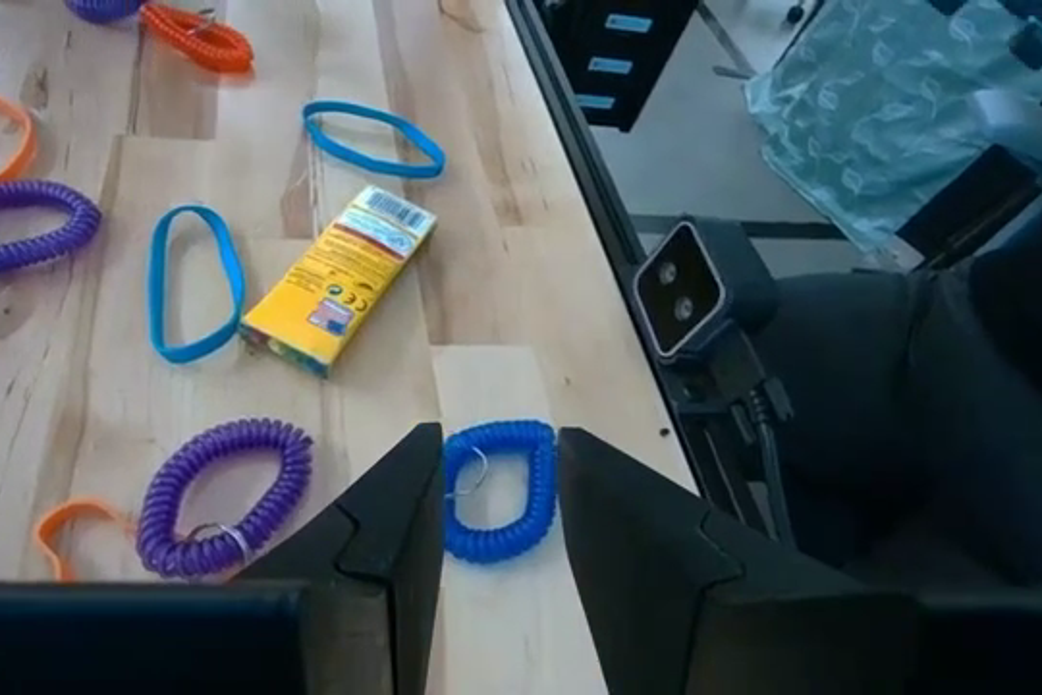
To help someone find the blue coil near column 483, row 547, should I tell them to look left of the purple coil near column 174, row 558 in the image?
no
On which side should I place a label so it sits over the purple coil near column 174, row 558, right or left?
left
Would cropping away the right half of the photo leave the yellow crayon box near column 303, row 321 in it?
yes
